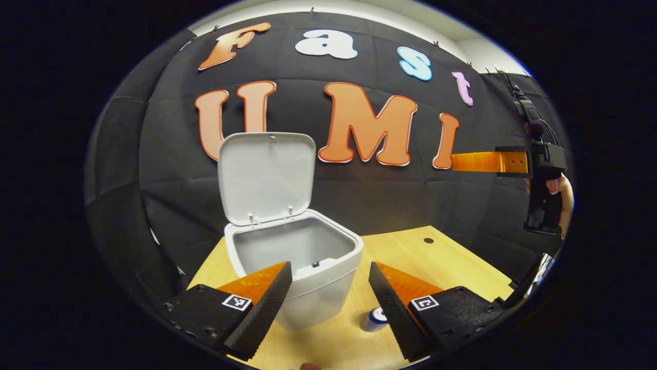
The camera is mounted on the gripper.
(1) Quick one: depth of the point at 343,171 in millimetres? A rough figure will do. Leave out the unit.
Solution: 605
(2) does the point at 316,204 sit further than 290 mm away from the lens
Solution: yes
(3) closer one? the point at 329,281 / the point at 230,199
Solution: point at 329,281
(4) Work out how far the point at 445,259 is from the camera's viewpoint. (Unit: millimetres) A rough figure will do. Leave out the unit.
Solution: 559
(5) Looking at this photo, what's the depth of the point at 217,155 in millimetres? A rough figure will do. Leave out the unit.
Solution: 500
